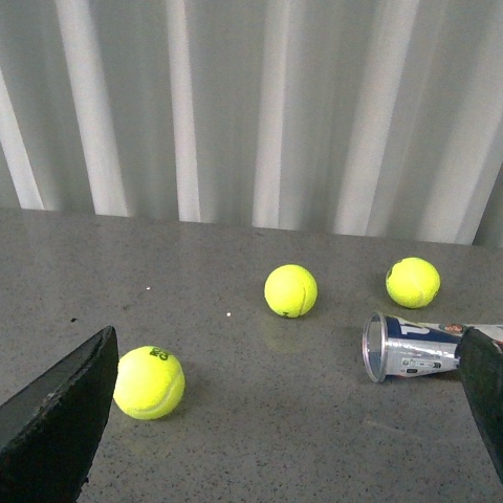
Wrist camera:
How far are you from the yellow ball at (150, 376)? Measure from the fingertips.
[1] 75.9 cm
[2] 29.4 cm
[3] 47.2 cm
[2] 29.4 cm

